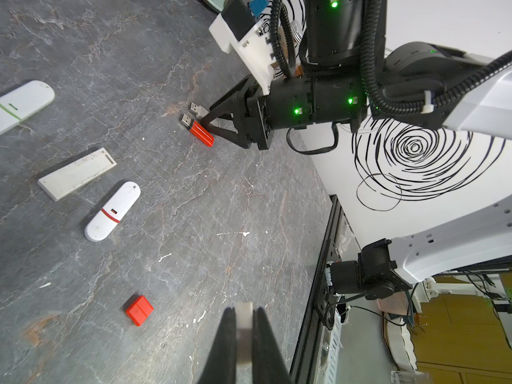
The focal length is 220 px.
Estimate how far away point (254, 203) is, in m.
0.36
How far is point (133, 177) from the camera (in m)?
0.22
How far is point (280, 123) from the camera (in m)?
0.28
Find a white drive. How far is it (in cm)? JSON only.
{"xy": [111, 214], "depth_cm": 18.7}
